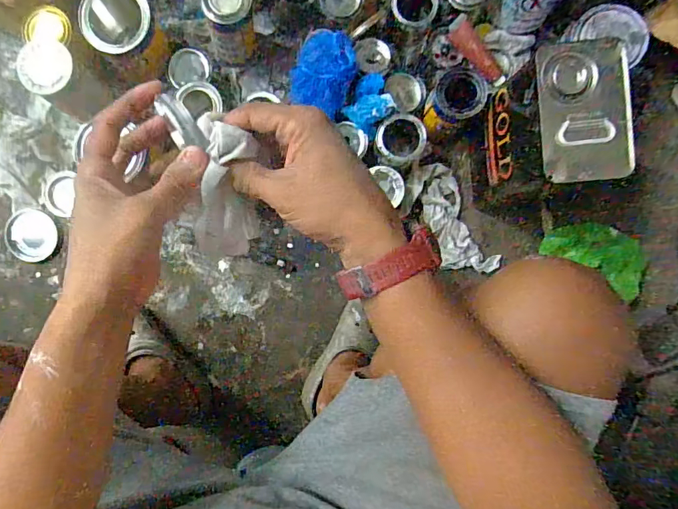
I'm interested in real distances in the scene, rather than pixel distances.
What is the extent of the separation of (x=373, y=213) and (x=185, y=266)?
546mm

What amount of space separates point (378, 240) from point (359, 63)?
501 millimetres

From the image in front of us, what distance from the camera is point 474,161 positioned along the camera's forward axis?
2.600 ft

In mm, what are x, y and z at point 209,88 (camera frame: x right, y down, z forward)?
(-191, -244, 654)

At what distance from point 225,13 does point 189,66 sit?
0.363ft

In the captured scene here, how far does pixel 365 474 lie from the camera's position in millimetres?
411

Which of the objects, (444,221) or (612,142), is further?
(444,221)

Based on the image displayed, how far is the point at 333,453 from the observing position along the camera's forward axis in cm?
44.4

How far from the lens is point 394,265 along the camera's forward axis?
31.5cm

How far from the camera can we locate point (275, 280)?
2.584 ft

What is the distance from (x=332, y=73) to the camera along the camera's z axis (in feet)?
2.258

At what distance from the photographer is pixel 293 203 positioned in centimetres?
31.2

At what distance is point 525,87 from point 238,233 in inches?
17.68

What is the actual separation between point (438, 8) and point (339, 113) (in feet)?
0.730

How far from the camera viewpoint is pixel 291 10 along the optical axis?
746 mm

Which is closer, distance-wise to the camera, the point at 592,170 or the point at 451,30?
the point at 592,170

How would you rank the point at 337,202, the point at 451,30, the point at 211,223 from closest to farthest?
the point at 337,202, the point at 211,223, the point at 451,30

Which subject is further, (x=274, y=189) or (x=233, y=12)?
(x=233, y=12)

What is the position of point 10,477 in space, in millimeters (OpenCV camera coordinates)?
(-206, 140, 254)

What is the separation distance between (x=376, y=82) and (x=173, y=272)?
462 mm

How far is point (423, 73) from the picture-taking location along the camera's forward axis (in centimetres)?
75.7

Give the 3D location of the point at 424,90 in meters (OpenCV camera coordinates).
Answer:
(0.132, -0.260, 0.751)

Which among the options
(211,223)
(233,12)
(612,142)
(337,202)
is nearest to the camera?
(337,202)
